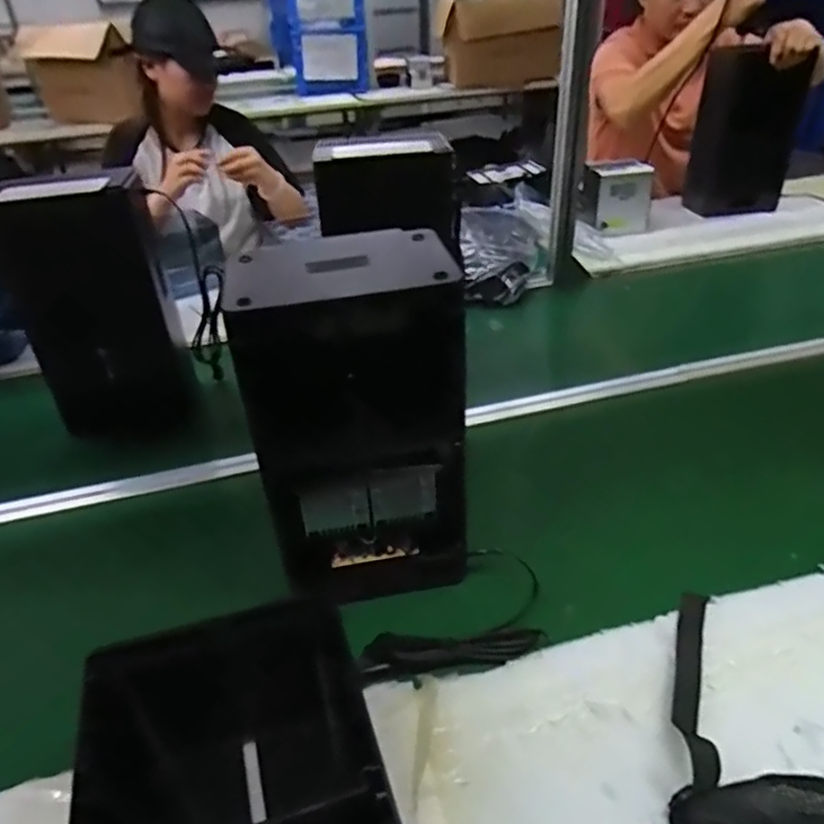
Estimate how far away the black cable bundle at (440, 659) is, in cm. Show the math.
Edge pixels: (358, 659), (545, 638)
Physical size ≈ 18.6 cm
Apparent size = sqrt((545 - 358)^2 + (659 - 638)^2) = 188 px
Focal length ≈ 660 px
Distance from the camera = focal length * physical size / apparent size = 660 * 18.6 / 188 = 65.3 cm
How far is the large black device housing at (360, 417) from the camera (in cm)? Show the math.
Edge pixels: (331, 236), (370, 600)
Physical size ≈ 37.3 cm
Apparent size = sqrt((370 - 331)^2 + (600 - 236)^2) = 366 px
Distance from the camera = focal length * physical size / apparent size = 660 * 37.3 / 366 = 67.3 cm
